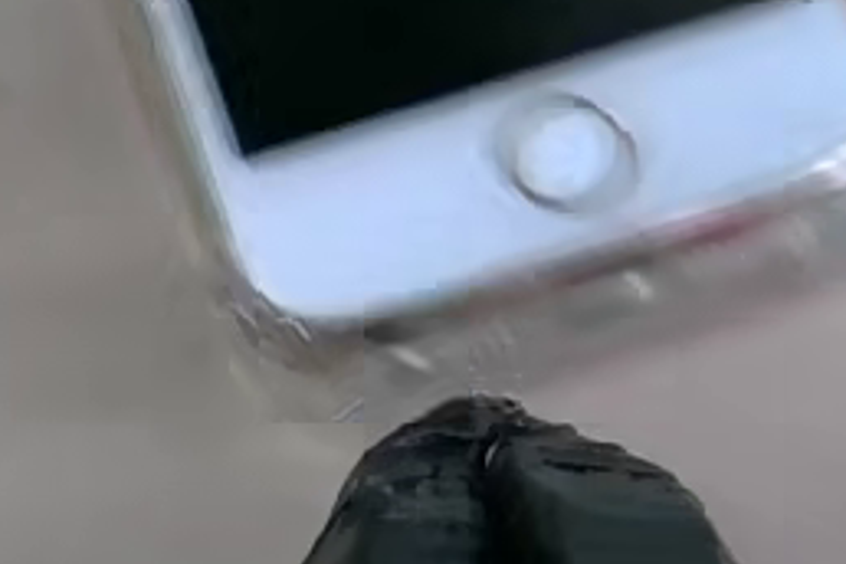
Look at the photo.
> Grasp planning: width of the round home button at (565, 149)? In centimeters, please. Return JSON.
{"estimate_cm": 1.1}
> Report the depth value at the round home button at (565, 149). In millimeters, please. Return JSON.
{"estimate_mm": 107}
